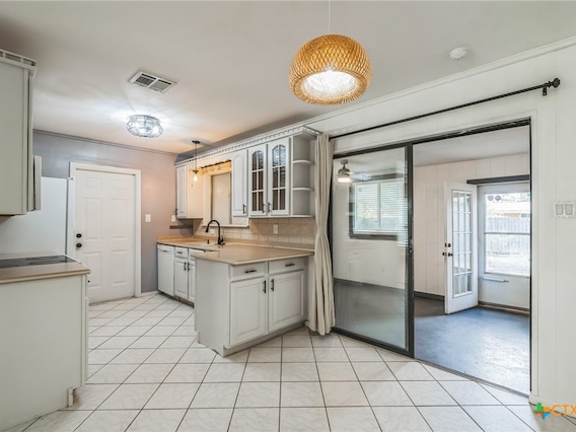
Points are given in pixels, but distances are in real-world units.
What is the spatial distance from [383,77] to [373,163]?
88cm

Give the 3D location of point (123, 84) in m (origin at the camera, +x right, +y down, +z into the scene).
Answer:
(-1.50, -1.20, 2.58)

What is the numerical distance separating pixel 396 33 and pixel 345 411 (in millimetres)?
2558

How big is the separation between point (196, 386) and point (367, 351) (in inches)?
63.4

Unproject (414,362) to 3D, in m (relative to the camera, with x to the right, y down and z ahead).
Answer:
(1.16, 1.35, 2.54)

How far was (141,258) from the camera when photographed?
482cm

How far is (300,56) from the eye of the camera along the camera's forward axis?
125 cm

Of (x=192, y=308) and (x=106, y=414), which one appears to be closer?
(x=106, y=414)

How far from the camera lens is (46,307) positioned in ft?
6.28

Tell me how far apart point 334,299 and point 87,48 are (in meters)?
3.20

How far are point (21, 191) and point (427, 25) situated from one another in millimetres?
2895

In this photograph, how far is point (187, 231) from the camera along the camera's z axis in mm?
5405

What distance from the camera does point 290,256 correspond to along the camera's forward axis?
3141mm

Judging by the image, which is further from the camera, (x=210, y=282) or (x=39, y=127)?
(x=39, y=127)

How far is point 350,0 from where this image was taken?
155 cm

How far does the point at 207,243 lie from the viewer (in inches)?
178

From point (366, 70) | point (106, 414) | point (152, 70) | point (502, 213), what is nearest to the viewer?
point (366, 70)

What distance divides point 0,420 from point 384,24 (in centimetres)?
341

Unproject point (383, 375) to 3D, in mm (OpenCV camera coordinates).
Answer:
(806, 1338, 2319)

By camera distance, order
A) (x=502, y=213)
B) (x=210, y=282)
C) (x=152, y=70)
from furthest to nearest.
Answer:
1. (x=502, y=213)
2. (x=210, y=282)
3. (x=152, y=70)

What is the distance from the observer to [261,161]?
374 centimetres

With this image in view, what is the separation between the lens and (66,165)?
418 centimetres

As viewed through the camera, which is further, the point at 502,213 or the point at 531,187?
the point at 502,213
